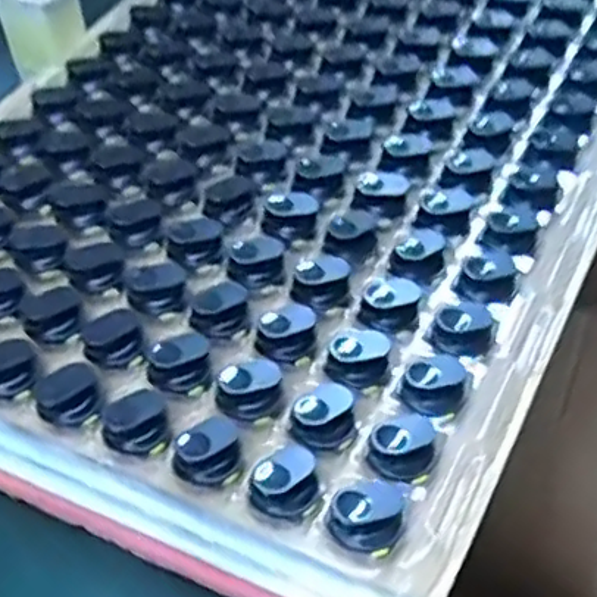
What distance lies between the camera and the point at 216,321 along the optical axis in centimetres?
39.6

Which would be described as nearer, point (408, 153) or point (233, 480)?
point (233, 480)

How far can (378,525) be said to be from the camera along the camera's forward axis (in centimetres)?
30.8

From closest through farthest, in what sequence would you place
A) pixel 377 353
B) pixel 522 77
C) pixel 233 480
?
pixel 233 480, pixel 377 353, pixel 522 77

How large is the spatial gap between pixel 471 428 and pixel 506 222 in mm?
122

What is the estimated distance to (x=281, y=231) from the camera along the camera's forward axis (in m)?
0.44

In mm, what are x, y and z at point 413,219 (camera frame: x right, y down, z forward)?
(61, -40, 447)

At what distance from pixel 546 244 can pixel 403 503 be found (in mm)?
172

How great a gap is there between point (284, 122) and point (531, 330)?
0.20 m

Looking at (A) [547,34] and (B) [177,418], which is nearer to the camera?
(B) [177,418]

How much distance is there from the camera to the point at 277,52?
55.4 centimetres

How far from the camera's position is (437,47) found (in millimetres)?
565

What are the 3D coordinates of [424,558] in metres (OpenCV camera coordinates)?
(0.050, 0.102, 0.313)

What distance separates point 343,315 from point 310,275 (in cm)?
2.5

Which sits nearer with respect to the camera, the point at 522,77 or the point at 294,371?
the point at 294,371

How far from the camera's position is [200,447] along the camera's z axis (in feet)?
1.10

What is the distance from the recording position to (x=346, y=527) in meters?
0.31

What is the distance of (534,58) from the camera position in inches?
21.20

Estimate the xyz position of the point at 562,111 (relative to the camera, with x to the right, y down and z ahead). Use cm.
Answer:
(15.0, -10.5, 49.6)

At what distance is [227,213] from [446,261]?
0.12 meters

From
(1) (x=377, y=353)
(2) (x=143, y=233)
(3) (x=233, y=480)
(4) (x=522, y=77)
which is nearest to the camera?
(3) (x=233, y=480)

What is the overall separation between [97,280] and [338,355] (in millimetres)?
136

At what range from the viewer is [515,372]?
1.229 feet
